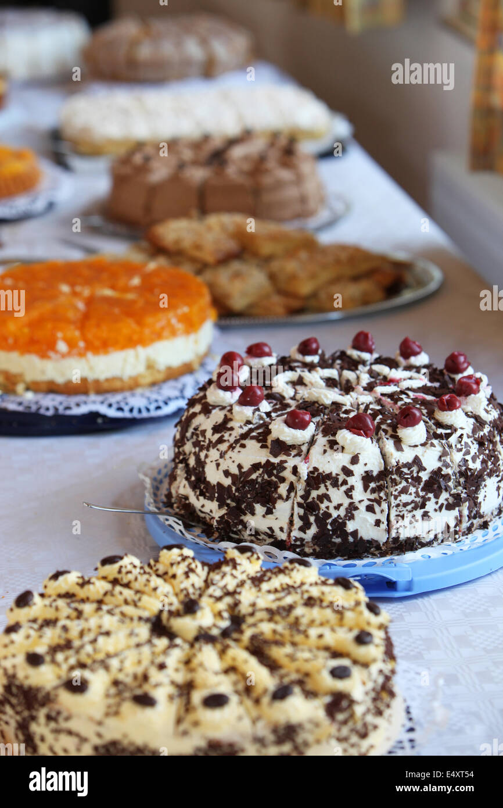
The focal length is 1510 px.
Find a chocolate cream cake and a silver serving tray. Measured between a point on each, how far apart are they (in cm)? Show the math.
Chocolate cream cake: pixel (216, 180), depth ≈ 184.4 cm
Silver serving tray: pixel (411, 293), depth ≈ 166.9 cm
Difference in the image plane ≈ 26.5 cm
Depth difference = 184.4 − 166.9 = 17.5 cm
Distance = √(difference in the image plane² + depth difference²) = √(26.5² + 17.5²) = 31.8 cm
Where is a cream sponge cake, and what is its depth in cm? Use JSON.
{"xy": [189, 116], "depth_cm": 220.8}
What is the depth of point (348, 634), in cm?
107.2
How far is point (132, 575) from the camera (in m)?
1.12
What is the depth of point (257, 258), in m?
1.69
